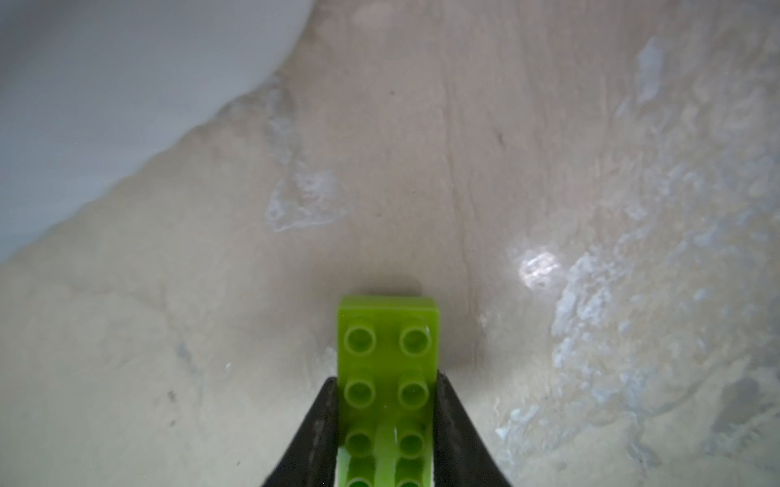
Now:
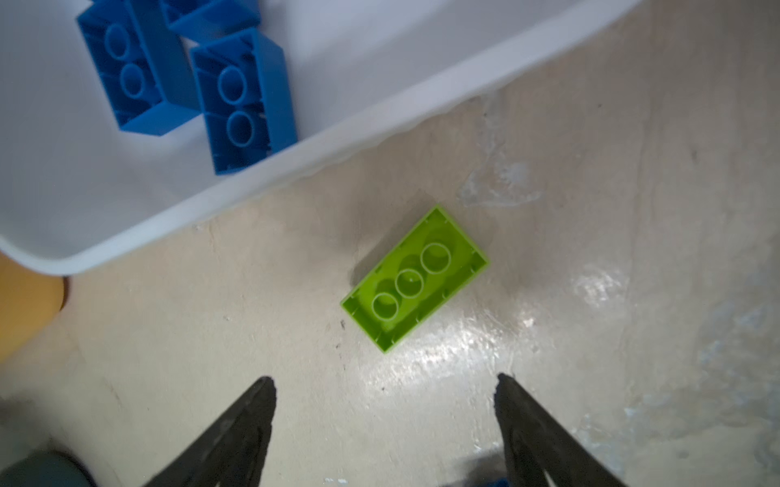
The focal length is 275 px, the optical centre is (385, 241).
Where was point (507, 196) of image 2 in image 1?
[319, 212]
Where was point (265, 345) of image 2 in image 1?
[85, 440]
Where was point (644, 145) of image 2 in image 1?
[448, 133]
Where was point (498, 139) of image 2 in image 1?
[293, 146]
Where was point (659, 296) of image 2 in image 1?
[501, 300]
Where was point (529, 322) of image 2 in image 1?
hidden
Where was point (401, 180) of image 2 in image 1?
[195, 210]
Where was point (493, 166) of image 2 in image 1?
[295, 178]
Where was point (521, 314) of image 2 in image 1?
hidden
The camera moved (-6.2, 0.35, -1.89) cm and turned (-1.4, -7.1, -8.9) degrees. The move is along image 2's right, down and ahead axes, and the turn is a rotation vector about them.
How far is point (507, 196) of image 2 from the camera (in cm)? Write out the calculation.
In image 1: (319, 212)
Lens distortion: small
Without the rotation = (319, 212) rotated by (1.4, 7.1, 8.9) degrees = (360, 199)
Shift in x = 360 - 507 = -147 px
Pixels from centre = 360 - 385 = -25 px
Depth = (focal length * move right - pixels from centre * move ahead) / shift = (275 * (-6.2) - (-25) * (-1.89)) / (-147) = (-1705 - 47.25) / (-147) = -1752.25 / (-147) = 11.9 cm
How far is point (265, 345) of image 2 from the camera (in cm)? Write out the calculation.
In image 1: (85, 440)
Lens distortion: small, but non-square pixels can throw off triangulation
Depth by eye ≈ 16.6 cm
